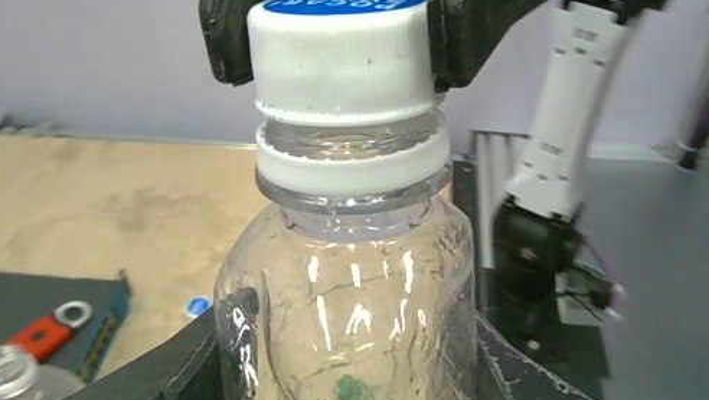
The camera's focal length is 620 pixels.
The spot at (431,350) is at a depth of 98 mm.
The spot at (379,380) is at a depth of 95 mm.
The spot at (190,45) is at a depth of 879 mm.
